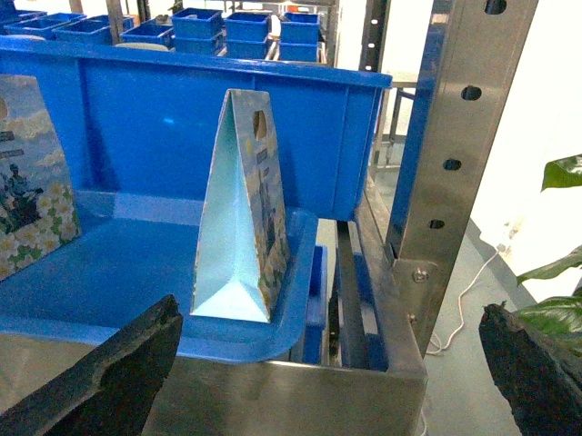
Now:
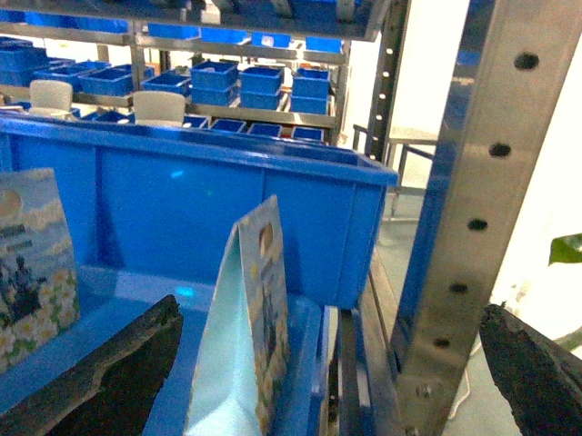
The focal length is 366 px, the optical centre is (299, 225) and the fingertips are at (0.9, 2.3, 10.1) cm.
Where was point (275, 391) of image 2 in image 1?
[276, 280]
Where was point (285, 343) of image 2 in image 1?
[283, 243]
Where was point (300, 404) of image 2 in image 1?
[300, 289]
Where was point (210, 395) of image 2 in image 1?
[213, 275]
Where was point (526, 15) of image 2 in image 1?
out of view
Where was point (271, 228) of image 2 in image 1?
[265, 119]
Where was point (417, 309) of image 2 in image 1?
[410, 199]
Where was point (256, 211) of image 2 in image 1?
[249, 91]
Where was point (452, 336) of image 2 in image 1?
[446, 216]
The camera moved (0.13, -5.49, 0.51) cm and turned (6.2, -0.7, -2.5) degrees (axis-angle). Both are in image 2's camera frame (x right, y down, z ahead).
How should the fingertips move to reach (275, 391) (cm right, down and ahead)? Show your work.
In image 1: (276, 280)
Lens distortion: small
With the camera's turn undone = (276, 280) rotated by (-6.2, 0.7, 2.5) degrees = (277, 320)
Parallax in y = 320 − 391 = -71 px
Pixels from centre = 320 − 225 = 95 px
Depth = (focal length × move down − pixels from centre × move ahead) ÷ parallax = (366 × (-5.49) − 95 × 0.51) ÷ (-71) = (-2009.34 − 48.45) ÷ (-71) = -2057.79 ÷ (-71) = 29.0 cm
Right of the camera ≈ -2.0 cm
Down from the camera ≈ 13.3 cm
From the fingertips = (right, down, depth) − fingertips = (-2.0, 13.3, 29.0) − (0.9, 2.3, 10.1) = (-2.9, 11.0, 18.9) cm
Would the fingertips close on that exact spot? no
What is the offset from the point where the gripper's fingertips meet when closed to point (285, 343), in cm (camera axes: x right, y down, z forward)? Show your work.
In image 1: (283, 243)
Lens distortion: small
With the camera's turn undone = (283, 243) rotated by (-6.2, 0.7, 2.5) degrees = (286, 282)
Parallax in y = 282 − 343 = -61 px
Pixels from centre = 282 − 225 = 57 px
Depth = (focal length × move down − pixels from centre × move ahead) ÷ parallax = (366 × (-5.49) − 57 × 0.51) ÷ (-61) = (-2009.34 − 29.07) ÷ (-61) = -2038.41 ÷ (-61) = 33.4 cm
Right of the camera = (x − centre x) × depth ÷ focal length = (285 − 299) × 33.4 ÷ 366 = -1.3 cm
Down from the camera = (y − centre y) × depth ÷ focal length = (343 − 225) × 33.4 ÷ 366 = 10.8 cm
From the fingertips = (right, down, depth) − fingertips = (-1.3, 10.8, 33.4) − (0.9, 2.3, 10.1) = (-2.2, 8.5, 23.3) cm
Would the fingertips close on that exact spot? no
